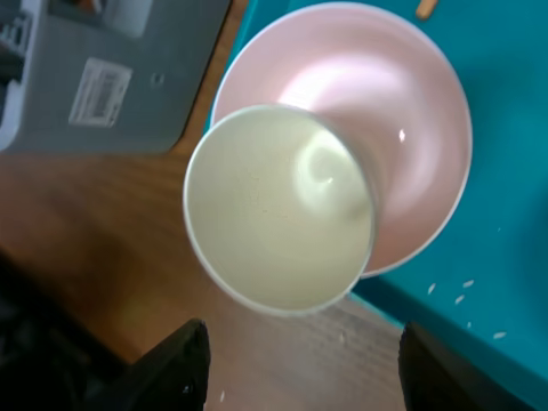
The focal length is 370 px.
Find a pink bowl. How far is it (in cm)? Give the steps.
Position in the image: (340, 62)
Edges: (267, 26), (452, 212)
Apparent size = √((452 - 267)² + (212 - 26)²) = 262 px
Actual size ≈ 11.2 cm
Distance from the camera = focal length · actual size / apparent size = 370 · 11.2 / 262 = 15.8 cm
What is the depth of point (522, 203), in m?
0.181
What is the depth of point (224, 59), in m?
0.229
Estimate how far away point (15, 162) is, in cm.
32.2
